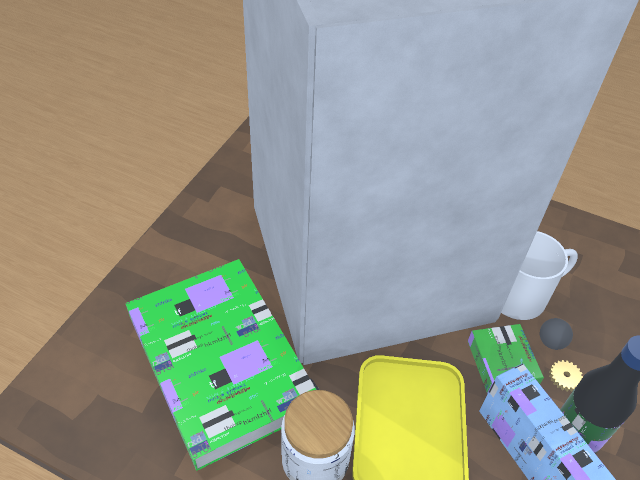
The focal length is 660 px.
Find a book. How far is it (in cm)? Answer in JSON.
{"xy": [218, 360], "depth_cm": 84.4}
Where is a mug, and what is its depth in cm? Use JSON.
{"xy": [538, 290], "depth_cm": 88.9}
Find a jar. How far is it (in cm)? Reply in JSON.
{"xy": [317, 437], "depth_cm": 70.5}
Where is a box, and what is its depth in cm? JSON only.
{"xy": [502, 352], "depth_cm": 87.4}
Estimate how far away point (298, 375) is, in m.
0.835
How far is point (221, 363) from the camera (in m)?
0.841
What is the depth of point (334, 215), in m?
0.667
